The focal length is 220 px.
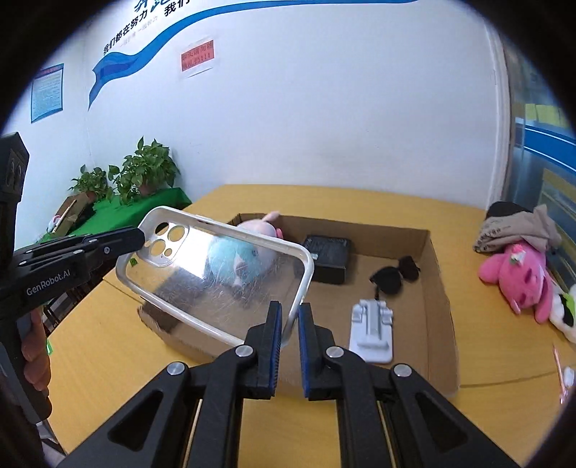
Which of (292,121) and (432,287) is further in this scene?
(292,121)

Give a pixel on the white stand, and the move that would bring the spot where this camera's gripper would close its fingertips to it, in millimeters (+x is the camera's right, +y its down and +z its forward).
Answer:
[373,331], offset (117, 80, 152)

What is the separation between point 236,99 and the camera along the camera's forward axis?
81.3 cm

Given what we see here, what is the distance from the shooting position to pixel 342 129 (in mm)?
765

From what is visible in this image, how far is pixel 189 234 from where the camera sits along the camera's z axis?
161 mm

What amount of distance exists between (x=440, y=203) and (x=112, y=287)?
1160 mm

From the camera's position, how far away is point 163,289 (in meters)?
0.140

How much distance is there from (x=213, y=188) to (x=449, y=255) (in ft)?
3.657

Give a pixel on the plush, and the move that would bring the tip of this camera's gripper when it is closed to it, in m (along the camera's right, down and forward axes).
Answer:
(234,259), offset (-0.039, -0.029, 0.019)

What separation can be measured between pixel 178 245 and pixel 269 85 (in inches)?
35.37

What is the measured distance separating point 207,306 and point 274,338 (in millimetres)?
64

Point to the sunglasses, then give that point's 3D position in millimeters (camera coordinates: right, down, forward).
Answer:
(394, 275), at (190, 49, 365)

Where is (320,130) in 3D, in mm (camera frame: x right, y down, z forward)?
(128, -479, 796)

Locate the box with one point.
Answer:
(441, 288)

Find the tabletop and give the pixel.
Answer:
[504,360]

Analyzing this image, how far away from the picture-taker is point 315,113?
0.762 meters

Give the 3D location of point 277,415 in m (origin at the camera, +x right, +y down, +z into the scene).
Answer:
(-0.015, 0.206, 0.217)

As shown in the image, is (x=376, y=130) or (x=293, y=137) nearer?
(x=376, y=130)

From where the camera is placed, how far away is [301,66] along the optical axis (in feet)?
2.156

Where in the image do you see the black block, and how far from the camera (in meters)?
(329, 257), 0.404 meters

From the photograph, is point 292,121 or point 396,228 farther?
point 292,121

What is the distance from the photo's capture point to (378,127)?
71.2cm

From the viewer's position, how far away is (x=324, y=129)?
789mm
